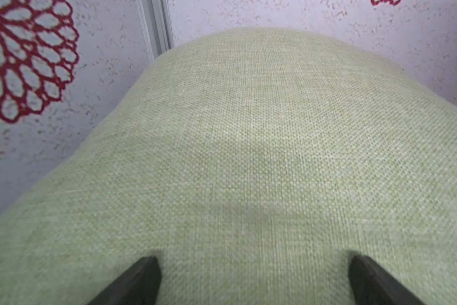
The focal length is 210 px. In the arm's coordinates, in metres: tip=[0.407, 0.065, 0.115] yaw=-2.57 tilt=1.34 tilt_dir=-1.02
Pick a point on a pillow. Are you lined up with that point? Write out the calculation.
Pillow: pixel (267, 156)
Where the gripper would land if lowered straight down: (260, 267)
Offset right in the picture ≈ 0.003 m
Offset up in the picture ≈ 0.051 m
Picture right, in the arm's axes = (cos(yaw), sin(yaw)) = (cos(-2.57), sin(-2.57)) = (-0.841, -0.541)
Picture up, in the arm's axes = (-sin(yaw), cos(yaw)) = (0.541, -0.841)
Move = offset right × picture right + offset up × picture up = 0.003 × (-0.841, -0.541) + 0.051 × (0.541, -0.841) = (0.025, -0.045) m
New position = tip + move = (0.407, 0.065) + (0.025, -0.045) = (0.432, 0.020) m
Distance to move = √(0.025² + (-0.045)²) = 0.051 m
Lined up (within 0.02 m)? 0.051 ≥ 0.02, so no
